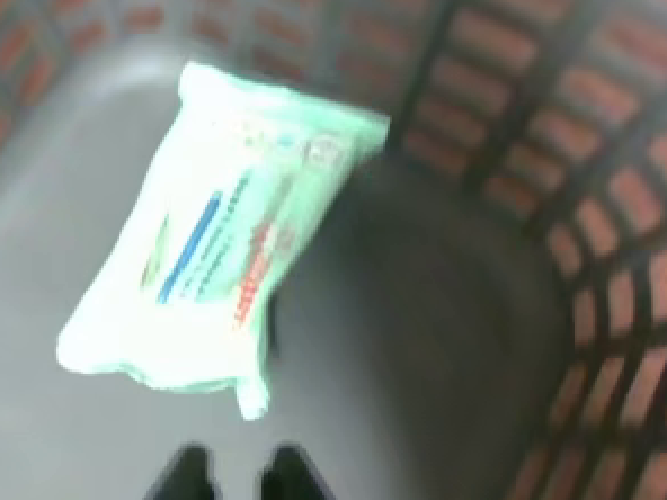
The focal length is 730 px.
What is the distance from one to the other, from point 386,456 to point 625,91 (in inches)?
5.87

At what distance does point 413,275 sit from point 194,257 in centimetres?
8.6

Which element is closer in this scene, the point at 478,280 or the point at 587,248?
the point at 587,248

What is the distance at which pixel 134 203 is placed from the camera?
11.45 inches

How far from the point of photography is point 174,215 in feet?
0.957

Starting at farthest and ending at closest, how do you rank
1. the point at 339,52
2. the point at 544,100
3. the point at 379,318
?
the point at 379,318
the point at 339,52
the point at 544,100

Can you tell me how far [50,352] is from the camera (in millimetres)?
275

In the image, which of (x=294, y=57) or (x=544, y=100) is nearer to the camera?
(x=544, y=100)

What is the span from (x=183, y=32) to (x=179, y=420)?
15.6 cm

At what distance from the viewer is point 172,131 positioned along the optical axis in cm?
30.1

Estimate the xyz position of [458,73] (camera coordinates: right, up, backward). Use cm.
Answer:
(3.9, 5.6, -23.8)

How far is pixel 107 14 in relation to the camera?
0.937 ft

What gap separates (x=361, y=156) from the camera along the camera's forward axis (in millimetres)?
299

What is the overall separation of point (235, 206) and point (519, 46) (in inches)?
5.03

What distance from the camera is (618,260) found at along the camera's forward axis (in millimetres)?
250

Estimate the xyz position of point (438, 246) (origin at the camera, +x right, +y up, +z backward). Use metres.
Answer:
(0.039, 0.001, -0.292)

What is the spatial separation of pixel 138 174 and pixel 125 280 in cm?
4.5

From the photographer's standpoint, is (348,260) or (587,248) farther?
(348,260)

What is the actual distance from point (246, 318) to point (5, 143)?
122mm

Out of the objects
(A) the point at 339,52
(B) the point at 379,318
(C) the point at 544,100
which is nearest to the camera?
(C) the point at 544,100

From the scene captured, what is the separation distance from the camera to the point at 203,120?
11.83 inches

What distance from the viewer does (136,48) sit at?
0.993ft

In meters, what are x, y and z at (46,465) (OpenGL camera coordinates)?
(-0.108, -0.081, -0.265)
